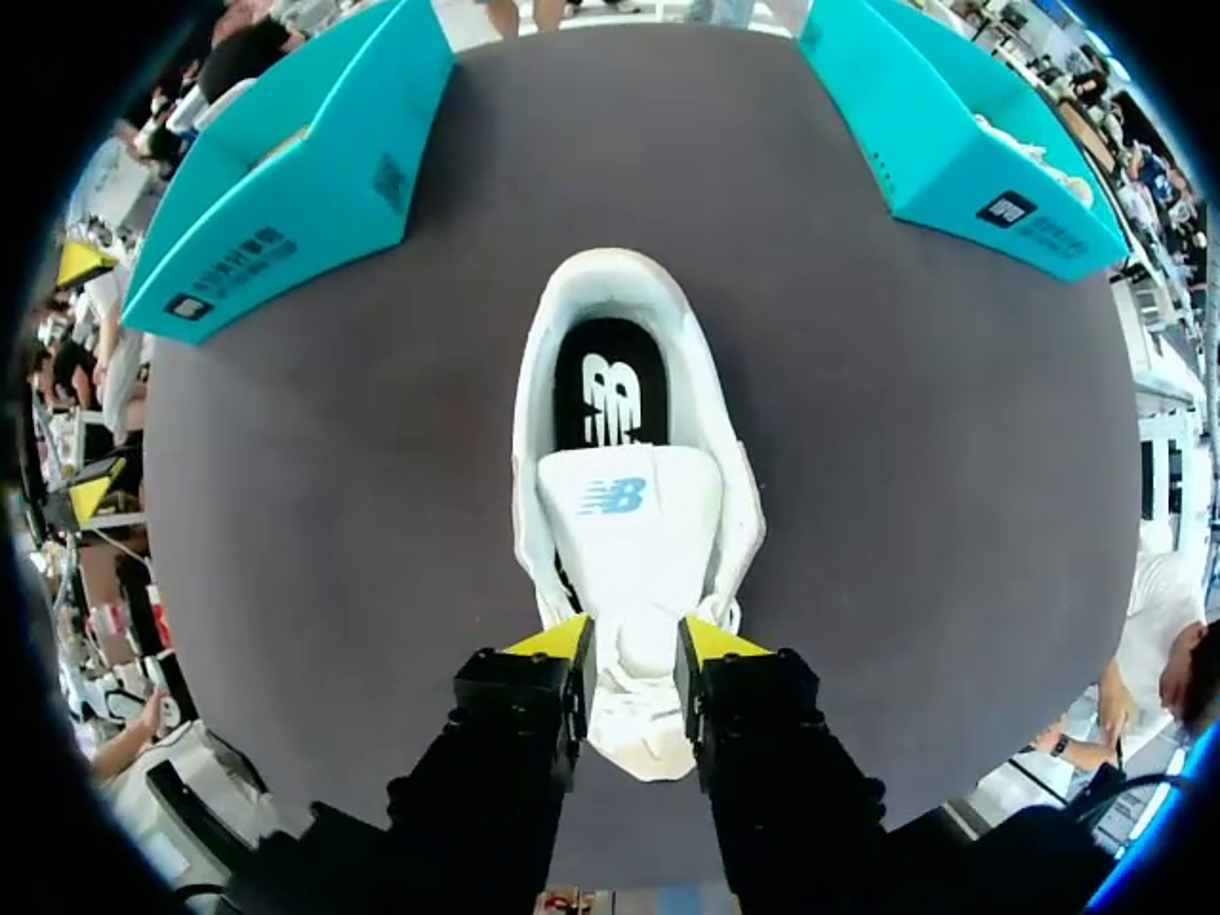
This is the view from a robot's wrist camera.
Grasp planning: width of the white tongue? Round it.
About 6 cm.

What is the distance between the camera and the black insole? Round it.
About 17 cm.

